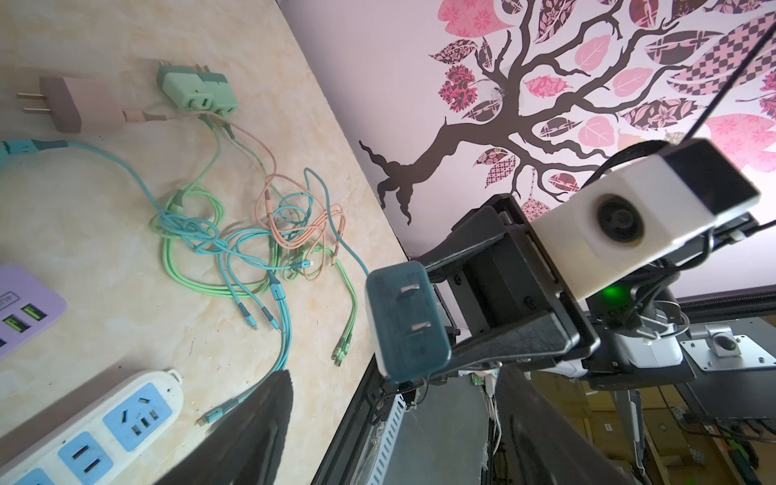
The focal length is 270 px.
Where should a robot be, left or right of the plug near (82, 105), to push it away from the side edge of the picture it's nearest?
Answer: left
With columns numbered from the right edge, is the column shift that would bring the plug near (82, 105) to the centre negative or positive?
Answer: negative
